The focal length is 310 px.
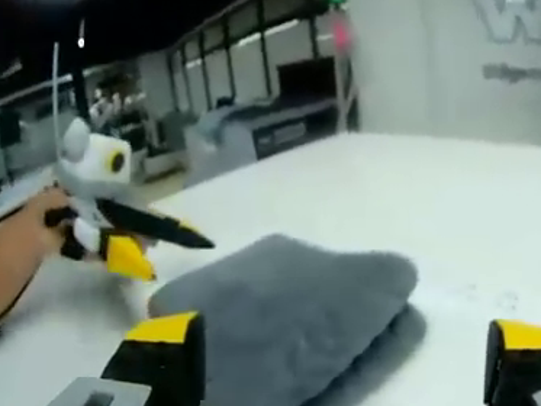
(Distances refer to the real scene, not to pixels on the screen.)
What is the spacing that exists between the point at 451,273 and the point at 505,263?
0.208 feet

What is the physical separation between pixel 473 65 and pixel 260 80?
312.1cm

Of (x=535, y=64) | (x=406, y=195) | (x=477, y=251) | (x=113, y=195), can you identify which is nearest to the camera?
(x=477, y=251)

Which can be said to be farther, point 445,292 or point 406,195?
point 406,195

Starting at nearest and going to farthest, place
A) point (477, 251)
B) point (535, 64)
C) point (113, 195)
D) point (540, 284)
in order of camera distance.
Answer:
point (540, 284) < point (477, 251) < point (113, 195) < point (535, 64)

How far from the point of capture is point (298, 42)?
3.560 metres

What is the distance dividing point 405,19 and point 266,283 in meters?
2.716

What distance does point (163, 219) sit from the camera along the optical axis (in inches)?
14.84

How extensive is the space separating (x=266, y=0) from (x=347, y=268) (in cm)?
449.4

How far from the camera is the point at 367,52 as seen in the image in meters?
2.554

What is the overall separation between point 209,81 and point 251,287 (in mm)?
5636

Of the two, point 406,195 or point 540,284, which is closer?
point 540,284

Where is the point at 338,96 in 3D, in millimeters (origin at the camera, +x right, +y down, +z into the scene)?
(608, -986, 2667)

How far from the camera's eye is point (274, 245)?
0.320 m

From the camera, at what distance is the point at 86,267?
1.439ft

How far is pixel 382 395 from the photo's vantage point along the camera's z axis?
169mm

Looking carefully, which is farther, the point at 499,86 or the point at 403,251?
the point at 499,86

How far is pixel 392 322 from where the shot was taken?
22.8 centimetres

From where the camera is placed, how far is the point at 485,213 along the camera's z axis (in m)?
0.341

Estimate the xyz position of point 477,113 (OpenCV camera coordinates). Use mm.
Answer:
(1609, -703, 1944)

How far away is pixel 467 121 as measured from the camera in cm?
203.8

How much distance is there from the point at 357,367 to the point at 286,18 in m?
4.214

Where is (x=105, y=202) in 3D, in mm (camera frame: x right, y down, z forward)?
(-201, 2, 332)
